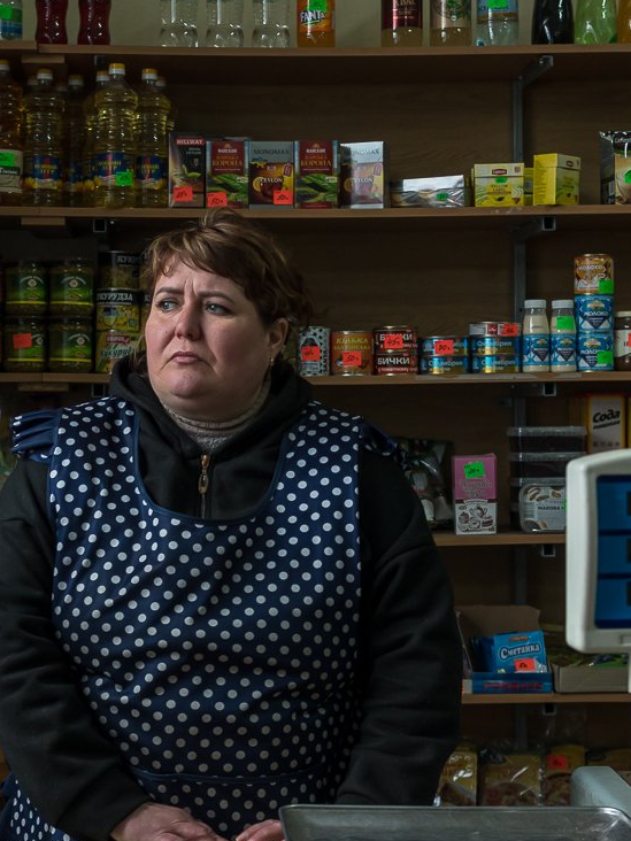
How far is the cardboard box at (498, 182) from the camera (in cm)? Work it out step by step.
Opposite edges: (472, 185), (525, 185)
True span: about 13.3 cm
Apparent span = 525 - 472 = 53 px
Focal length: about 1470 px
Depth = focal length * true span / apparent span = 1470 * 13.3 / 53 = 368.9 cm
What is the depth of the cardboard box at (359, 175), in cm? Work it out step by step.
Opposite edges: (361, 141), (361, 209)
True span: about 17.0 cm
Apparent span = 209 - 141 = 68 px
Depth = focal length * true span / apparent span = 1470 * 17.0 / 68 = 367.5 cm
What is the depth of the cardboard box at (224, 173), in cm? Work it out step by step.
Opposite edges: (227, 137), (227, 207)
True span: about 17.3 cm
Apparent span = 207 - 137 = 70 px
Depth = focal length * true span / apparent span = 1470 * 17.3 / 70 = 363.3 cm
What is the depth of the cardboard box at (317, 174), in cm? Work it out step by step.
Opposite edges: (317, 140), (317, 208)
True span: about 17.1 cm
Apparent span = 208 - 140 = 68 px
Depth = focal length * true span / apparent span = 1470 * 17.1 / 68 = 369.7 cm
